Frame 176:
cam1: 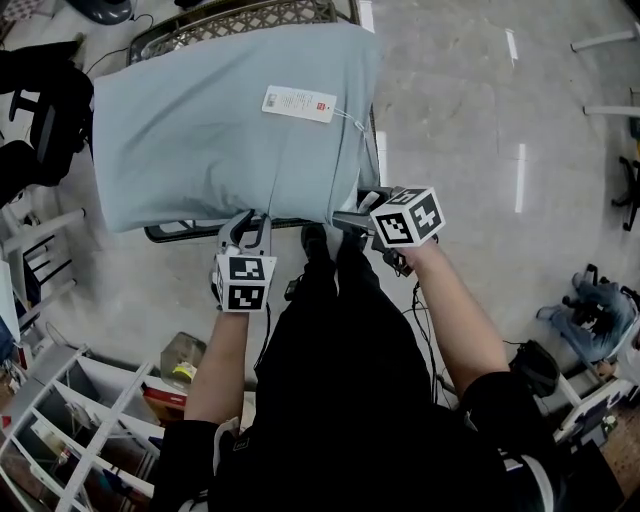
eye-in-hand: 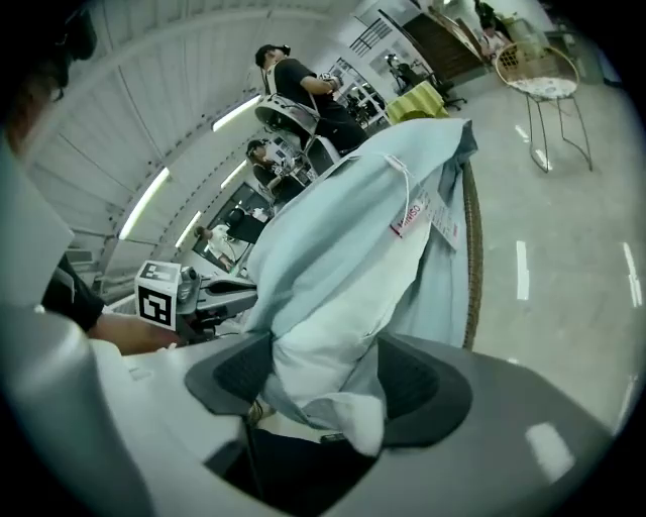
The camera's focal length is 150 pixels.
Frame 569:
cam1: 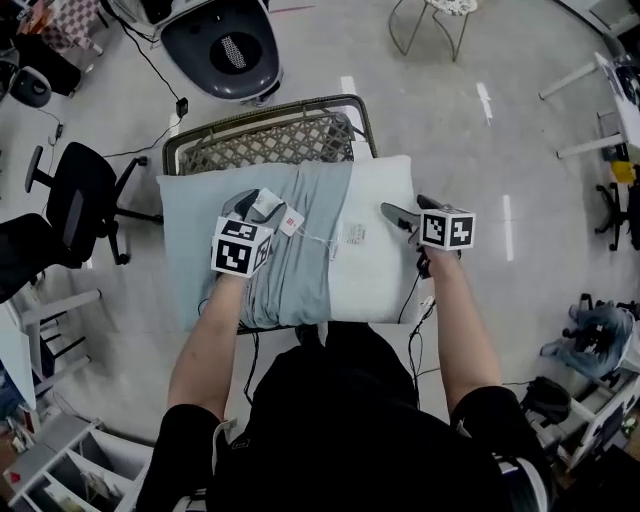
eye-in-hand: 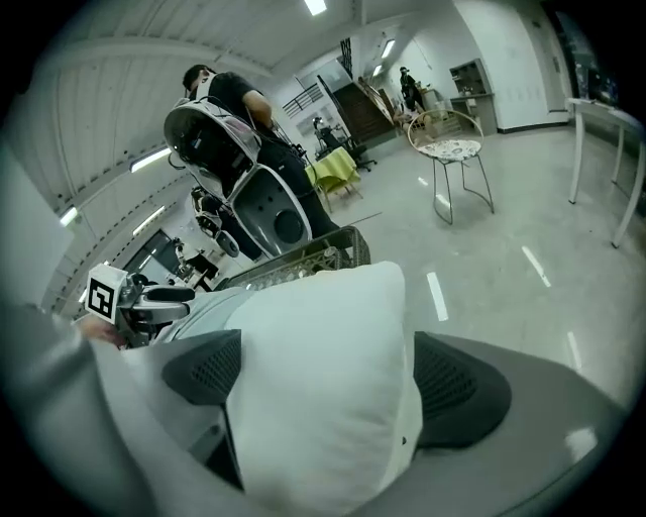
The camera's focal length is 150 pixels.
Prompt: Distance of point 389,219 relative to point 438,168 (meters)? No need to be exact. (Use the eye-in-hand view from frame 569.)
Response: 1.13

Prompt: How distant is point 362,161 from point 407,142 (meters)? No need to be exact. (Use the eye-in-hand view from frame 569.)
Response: 1.07

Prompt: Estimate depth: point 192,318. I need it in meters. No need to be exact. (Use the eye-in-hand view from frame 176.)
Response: 0.17

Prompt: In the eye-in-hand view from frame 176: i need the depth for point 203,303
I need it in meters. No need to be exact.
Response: 0.19

